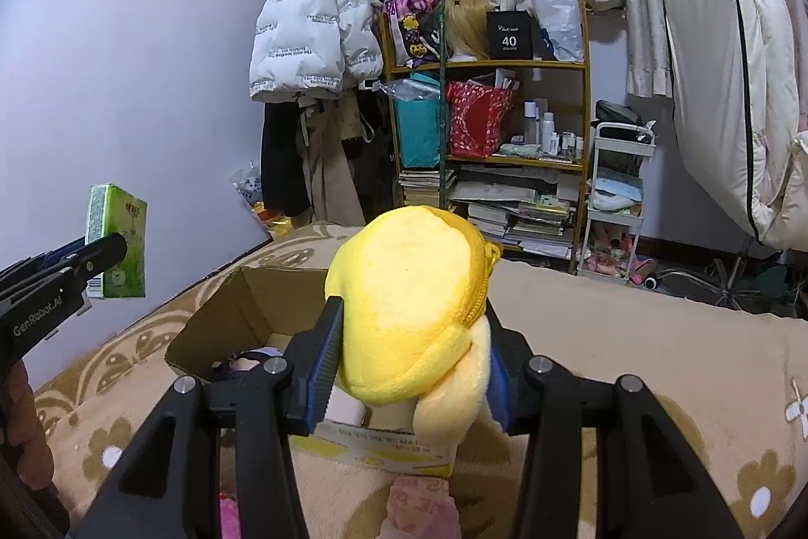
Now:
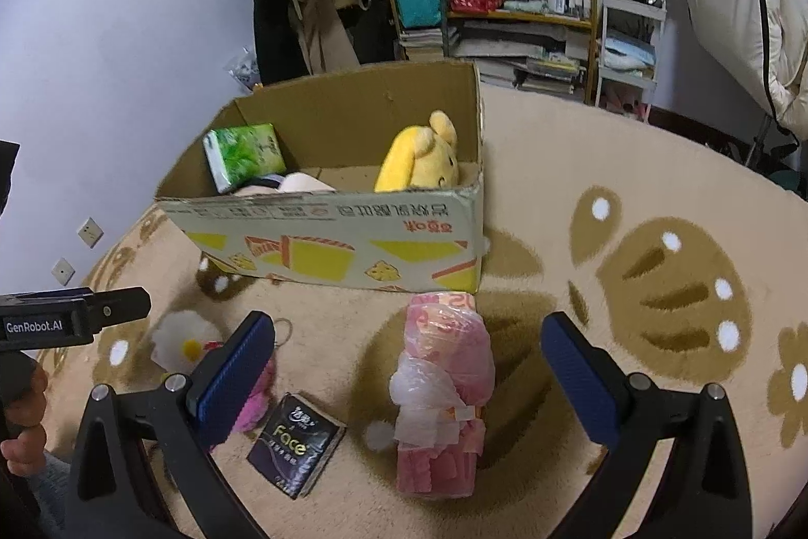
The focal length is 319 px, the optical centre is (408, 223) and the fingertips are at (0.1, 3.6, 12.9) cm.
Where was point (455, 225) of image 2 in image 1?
[433, 449]
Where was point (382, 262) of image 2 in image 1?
[370, 457]
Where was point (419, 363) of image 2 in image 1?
[398, 532]
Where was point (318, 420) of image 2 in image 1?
out of view
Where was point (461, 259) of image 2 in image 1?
[437, 462]
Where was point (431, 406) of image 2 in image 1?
out of view
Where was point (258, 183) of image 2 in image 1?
[250, 356]
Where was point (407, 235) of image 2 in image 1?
[394, 450]
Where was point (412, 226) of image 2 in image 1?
[398, 447]
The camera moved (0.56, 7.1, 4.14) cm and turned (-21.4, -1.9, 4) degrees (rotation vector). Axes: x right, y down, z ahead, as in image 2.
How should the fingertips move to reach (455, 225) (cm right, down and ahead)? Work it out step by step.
Same point in image 1: (433, 449)
Lens distortion: too large to triangulate
Depth ≈ 16.1 cm
Right of the camera = (x − centre x) × depth ÷ focal length = (455 − 408) × 16.1 ÷ 319 = 2.4 cm
Down from the camera = (y − centre y) × depth ÷ focal length = (225 − 223) × 16.1 ÷ 319 = 0.1 cm
From the fingertips = (right, down, depth) − fingertips = (2.4, 0.1, 16.1) − (0.1, 3.6, 12.9) = (2.3, -3.5, 3.2) cm
Is that point where the fingertips would close? no
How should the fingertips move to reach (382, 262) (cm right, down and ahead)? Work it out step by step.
Same point in image 1: (370, 457)
Lens distortion: too large to triangulate
Depth ≈ 20.3 cm
Right of the camera = (x − centre x) × depth ÷ focal length = (382 − 408) × 20.3 ÷ 319 = -1.7 cm
Down from the camera = (y − centre y) × depth ÷ focal length = (262 − 223) × 20.3 ÷ 319 = 2.5 cm
From the fingertips = (right, down, depth) − fingertips = (-1.7, 2.5, 20.3) − (0.1, 3.6, 12.9) = (-1.8, -1.1, 7.4) cm
Is that point where the fingertips would close? no
